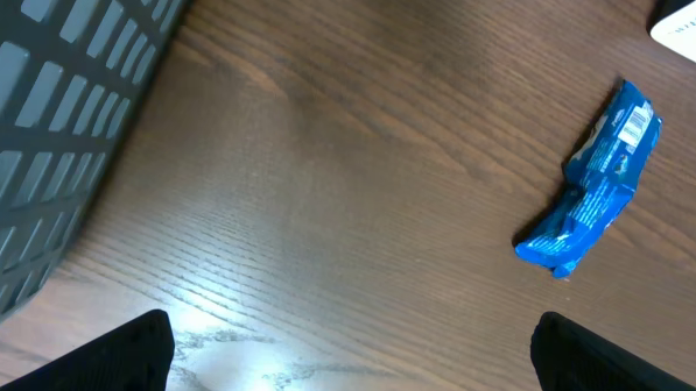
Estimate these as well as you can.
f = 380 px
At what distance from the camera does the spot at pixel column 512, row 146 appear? Roughly 12.8in from the viewpoint.
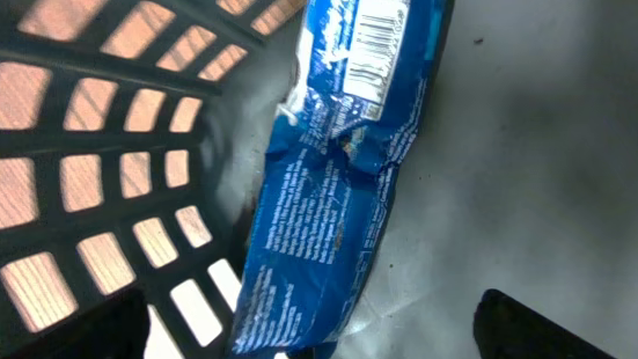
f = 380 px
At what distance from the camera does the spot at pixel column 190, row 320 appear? Roughly 5.7in from the viewpoint.
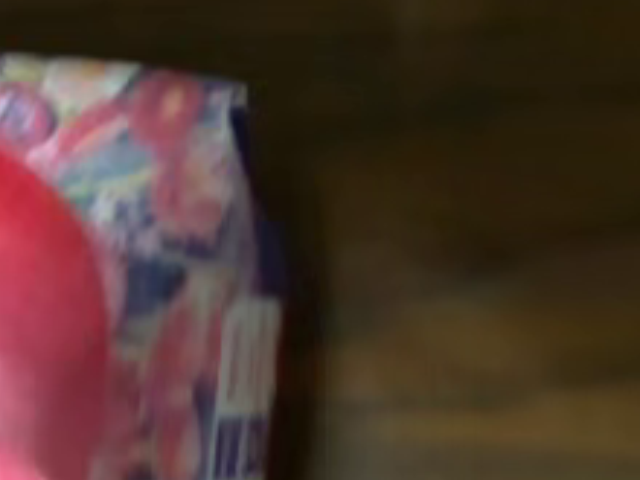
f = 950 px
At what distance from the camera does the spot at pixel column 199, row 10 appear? Roughly 7.0in from the viewpoint.
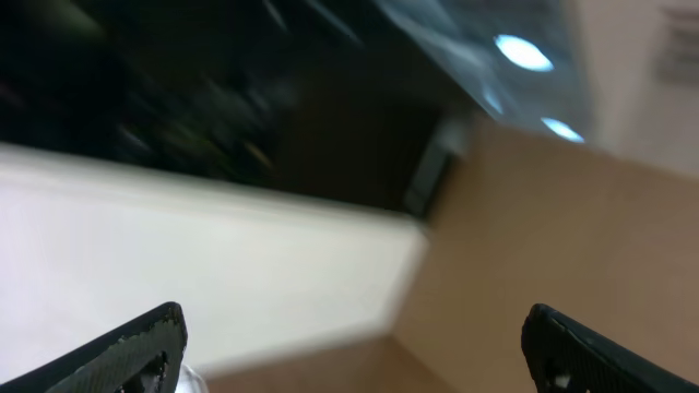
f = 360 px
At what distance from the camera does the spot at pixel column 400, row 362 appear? Roughly 41.9in from the viewpoint.
